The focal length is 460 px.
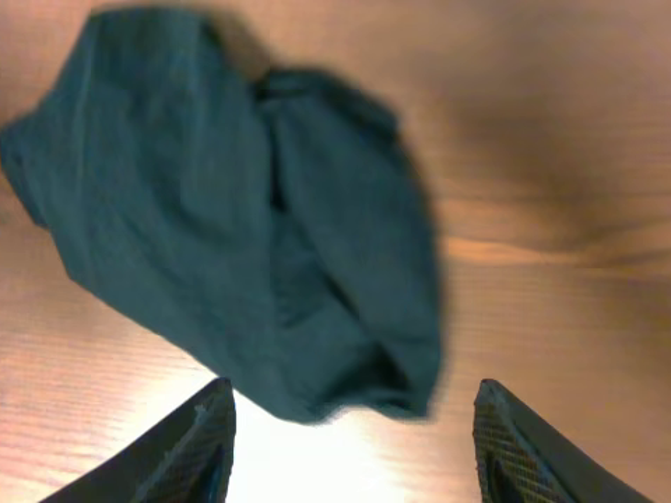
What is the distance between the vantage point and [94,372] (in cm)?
32.4

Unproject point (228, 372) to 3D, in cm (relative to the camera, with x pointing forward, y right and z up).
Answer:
(31.0, -7.2, -8.2)

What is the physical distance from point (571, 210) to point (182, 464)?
32.6cm

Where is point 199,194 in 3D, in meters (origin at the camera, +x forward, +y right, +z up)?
(0.314, -0.093, 0.039)

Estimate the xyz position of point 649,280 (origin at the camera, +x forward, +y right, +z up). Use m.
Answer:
(0.316, 0.227, -0.021)

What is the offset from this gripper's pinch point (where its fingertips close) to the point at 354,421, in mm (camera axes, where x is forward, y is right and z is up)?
(221, 10, -84)

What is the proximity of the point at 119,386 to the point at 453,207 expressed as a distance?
26.8 centimetres

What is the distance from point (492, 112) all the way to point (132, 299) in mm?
290

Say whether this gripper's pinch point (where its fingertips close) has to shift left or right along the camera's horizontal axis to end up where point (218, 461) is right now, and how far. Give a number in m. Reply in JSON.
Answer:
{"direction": "left", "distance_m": 0.026}

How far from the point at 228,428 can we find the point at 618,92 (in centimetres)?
36.7

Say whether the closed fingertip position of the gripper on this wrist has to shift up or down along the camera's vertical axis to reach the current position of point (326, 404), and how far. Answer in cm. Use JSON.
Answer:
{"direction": "down", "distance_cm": 6.6}

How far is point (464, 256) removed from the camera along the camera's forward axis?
322 mm

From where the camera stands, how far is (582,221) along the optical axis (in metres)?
0.321

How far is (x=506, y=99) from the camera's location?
331 millimetres

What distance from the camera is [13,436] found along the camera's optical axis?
0.323 metres

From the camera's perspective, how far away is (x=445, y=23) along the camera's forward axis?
0.337 metres

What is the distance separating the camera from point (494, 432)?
8.2 centimetres

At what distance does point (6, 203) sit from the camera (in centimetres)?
33.6

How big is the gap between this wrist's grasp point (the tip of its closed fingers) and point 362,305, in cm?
21.0

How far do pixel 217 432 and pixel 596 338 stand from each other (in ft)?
1.021

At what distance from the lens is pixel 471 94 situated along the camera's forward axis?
1.089ft

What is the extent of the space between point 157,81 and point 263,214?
12.2 cm
